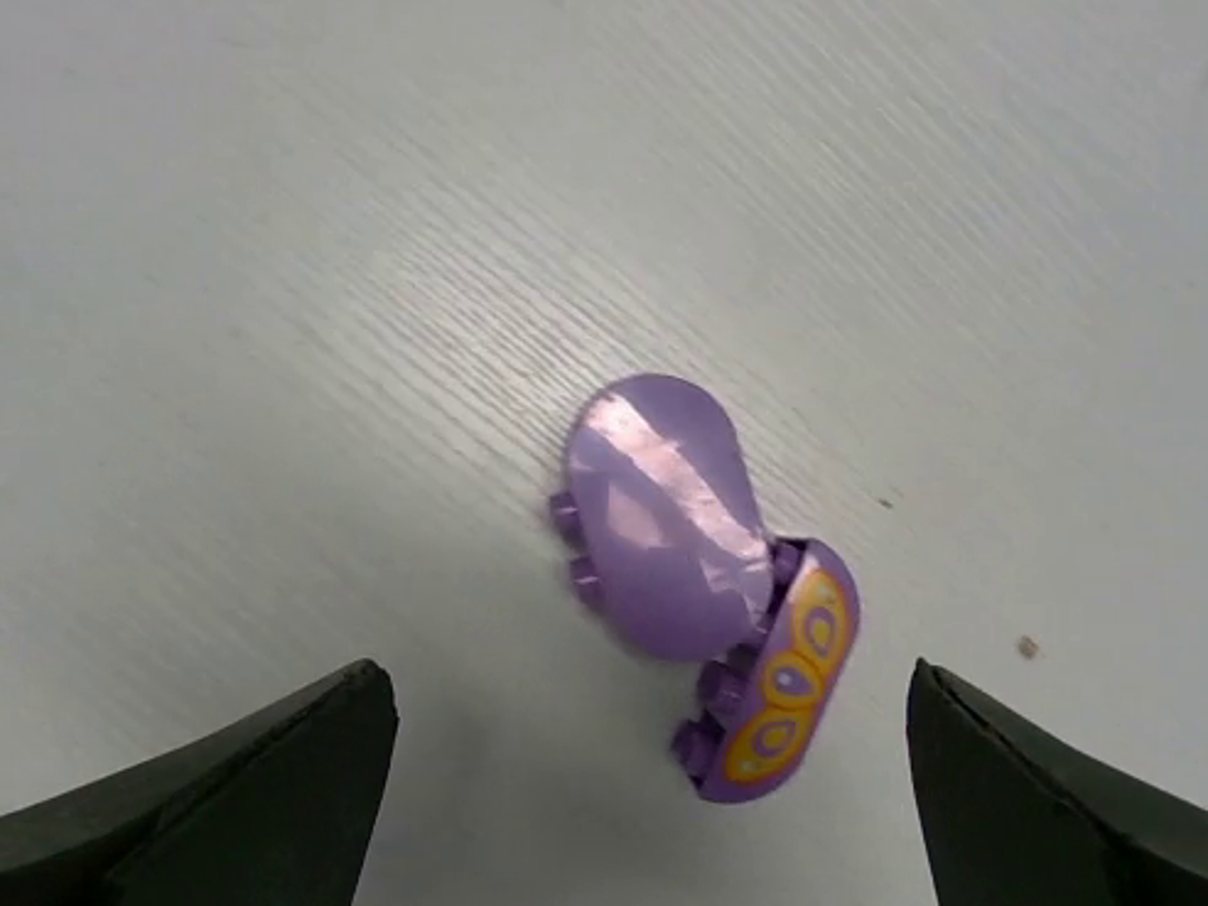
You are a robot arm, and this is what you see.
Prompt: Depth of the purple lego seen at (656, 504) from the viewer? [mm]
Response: 208 mm

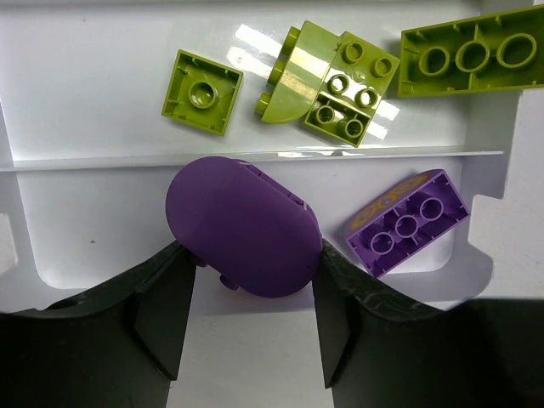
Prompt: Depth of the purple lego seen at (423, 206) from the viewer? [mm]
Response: 182 mm

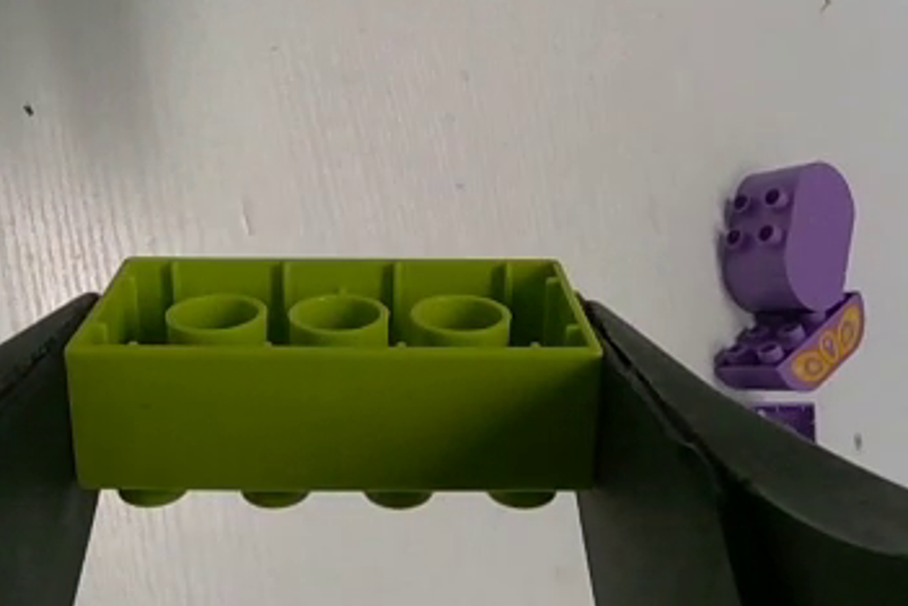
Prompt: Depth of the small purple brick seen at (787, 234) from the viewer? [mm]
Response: 403 mm

